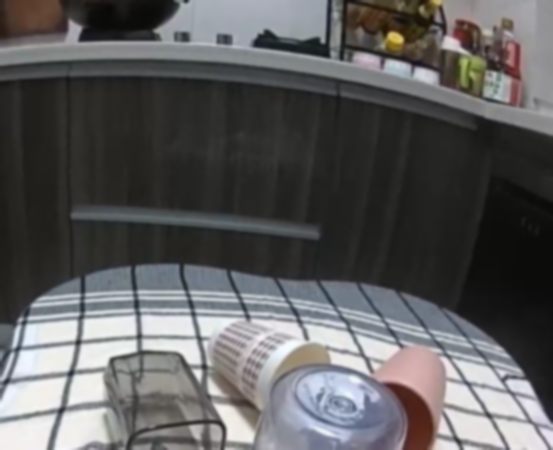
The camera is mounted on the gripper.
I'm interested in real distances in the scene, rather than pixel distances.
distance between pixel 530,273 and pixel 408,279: 0.357 m
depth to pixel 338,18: 1.435 m
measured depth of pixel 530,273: 0.900 m
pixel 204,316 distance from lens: 0.516 m
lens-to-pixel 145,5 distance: 1.137 m
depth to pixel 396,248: 1.163 m
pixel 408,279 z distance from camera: 1.192 m
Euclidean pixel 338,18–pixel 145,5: 0.609 m
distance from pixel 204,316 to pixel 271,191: 0.610 m
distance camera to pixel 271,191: 1.095 m
